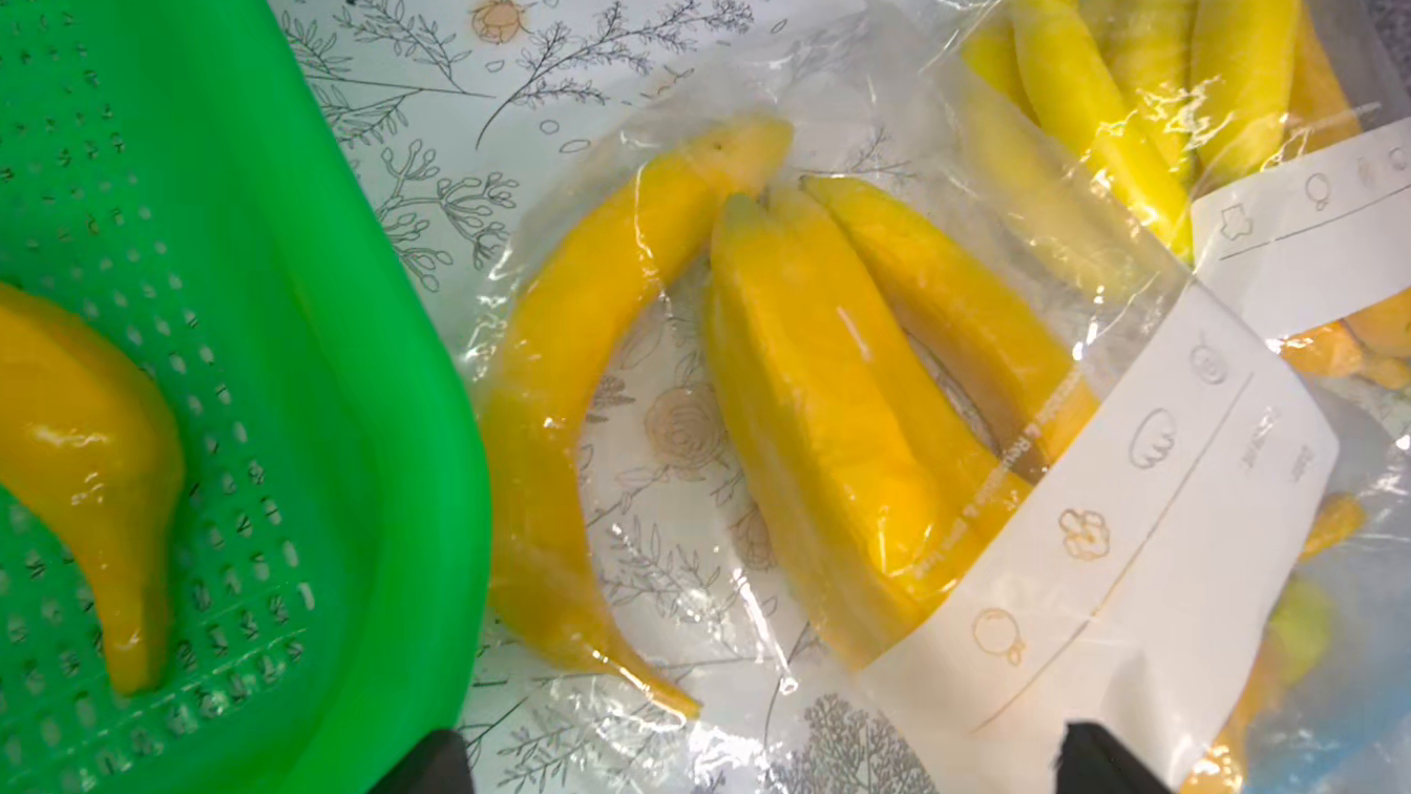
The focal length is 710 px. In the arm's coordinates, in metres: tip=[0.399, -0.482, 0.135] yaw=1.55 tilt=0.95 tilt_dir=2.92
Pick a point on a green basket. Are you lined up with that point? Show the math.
Green basket: pixel (19, 81)
Spot straight below the gripper: (643, 742)
Offset right in the picture ≈ -0.194 m
Offset up in the picture ≈ 0.162 m
Picture right, in the arm's axes = (cos(yaw), sin(yaw)) = (cos(1.55), sin(1.55)) = (0.021, 1.000)
Picture up, in the arm's axes = (-sin(yaw), cos(yaw)) = (-1.000, 0.021)
Move = offset right * picture right + offset up * picture up = -0.194 * (0.021, 1.000) + 0.162 * (-1.000, 0.021) = (-0.166, -0.191) m
Target = tip + move = (0.399, -0.482) + (-0.166, -0.191) = (0.233, -0.673) m
Distance to move = sqrt((-0.166)^2 + (-0.191)^2) = 0.253 m
Lined up (within 0.02 m)? 0.253 >= 0.02, so no
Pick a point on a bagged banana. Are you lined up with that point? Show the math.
Bagged banana: pixel (1153, 2)
Spot straight below the gripper: (643, 742)
Offset right in the picture ≈ 0.161 m
Offset up in the picture ≈ 0.227 m
Picture right, in the arm's axes = (cos(yaw), sin(yaw)) = (cos(1.55), sin(1.55)) = (0.021, 1.000)
Picture up, in the arm's axes = (-sin(yaw), cos(yaw)) = (-1.000, 0.021)
Move = offset right * picture right + offset up * picture up = 0.161 * (0.021, 1.000) + 0.227 * (-1.000, 0.021) = (-0.224, 0.166) m
Target = tip + move = (0.399, -0.482) + (-0.224, 0.166) = (0.175, -0.316) m
Distance to move = sqrt((-0.224)^2 + 0.166^2) = 0.279 m
Lined up (within 0.02 m)? 0.279 >= 0.02, so no
